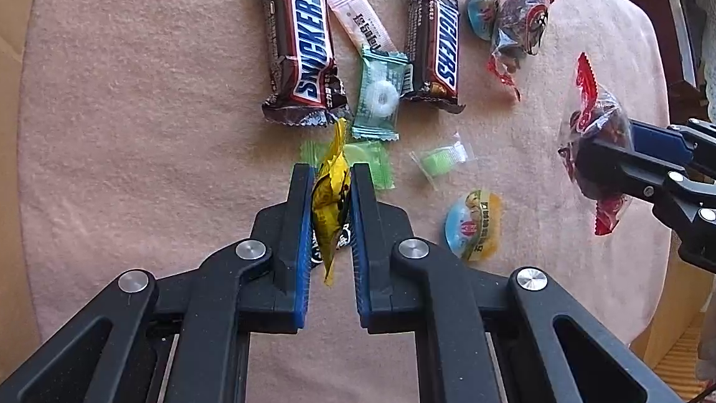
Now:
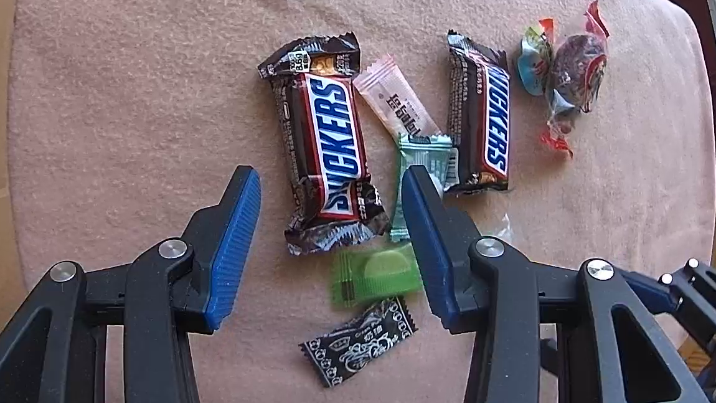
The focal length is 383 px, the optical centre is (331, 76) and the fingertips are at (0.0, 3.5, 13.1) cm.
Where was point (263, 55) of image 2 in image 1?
out of view
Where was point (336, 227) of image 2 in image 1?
[306, 111]
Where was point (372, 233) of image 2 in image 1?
[337, 120]
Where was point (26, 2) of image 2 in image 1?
out of view
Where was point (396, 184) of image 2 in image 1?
[358, 89]
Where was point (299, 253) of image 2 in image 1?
[273, 123]
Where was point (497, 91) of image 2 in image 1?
[447, 20]
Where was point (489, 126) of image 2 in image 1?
[439, 46]
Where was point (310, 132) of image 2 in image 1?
[290, 23]
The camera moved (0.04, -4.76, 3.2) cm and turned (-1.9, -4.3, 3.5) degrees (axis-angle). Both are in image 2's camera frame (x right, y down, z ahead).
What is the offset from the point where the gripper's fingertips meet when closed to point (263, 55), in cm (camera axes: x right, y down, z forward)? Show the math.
In image 1: out of view, so can't triangulate
Depth by eye ≈ 15.3 cm
Right of the camera = (x − centre x) × depth / focal length = (263 − 331) × 15.3 / 383 = -2.7 cm
Down from the camera = (y − centre y) × depth / focal length = (55 − 76) × 15.3 / 383 = -0.8 cm
Offset = (right, down, depth) − fingertips = (-2.7, -0.8, 15.3) − (0.0, 3.5, 13.1) = (-2.7, -4.3, 2.2) cm
Is that point where the fingertips would close? no
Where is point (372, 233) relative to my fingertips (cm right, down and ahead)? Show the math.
In image 1: (337, 120)
Lens distortion: too large to triangulate
Depth by eye ≈ 14.2 cm
Right of the camera ≈ 1.6 cm
Down from the camera ≈ 6.2 cm
Offset = (right, down, depth) − fingertips = (1.6, 6.2, 14.2) − (0.0, 3.5, 13.1) = (1.6, 2.7, 1.1) cm
Is that point where the fingertips would close? no
